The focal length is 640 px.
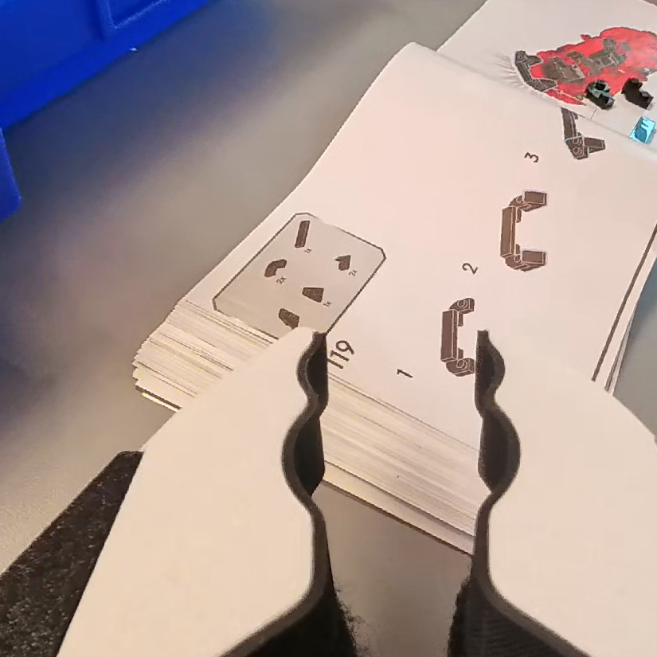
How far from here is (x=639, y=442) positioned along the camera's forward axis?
8.8cm

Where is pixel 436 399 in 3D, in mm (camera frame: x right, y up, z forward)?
(34, -22, 189)

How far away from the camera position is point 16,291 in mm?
203

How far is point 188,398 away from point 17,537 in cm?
5.3

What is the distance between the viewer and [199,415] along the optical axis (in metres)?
0.104

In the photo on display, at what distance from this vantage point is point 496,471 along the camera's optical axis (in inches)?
4.04

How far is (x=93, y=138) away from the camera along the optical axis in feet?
0.817

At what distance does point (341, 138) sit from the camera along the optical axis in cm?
25.2

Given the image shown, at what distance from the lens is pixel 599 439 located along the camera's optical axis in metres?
0.089

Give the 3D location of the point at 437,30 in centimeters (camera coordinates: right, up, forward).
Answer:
(5.8, 14.8, 33.2)

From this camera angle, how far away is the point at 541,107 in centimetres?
25.6

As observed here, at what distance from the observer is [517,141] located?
245mm

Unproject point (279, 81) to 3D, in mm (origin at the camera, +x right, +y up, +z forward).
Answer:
(-17, 103, 286)
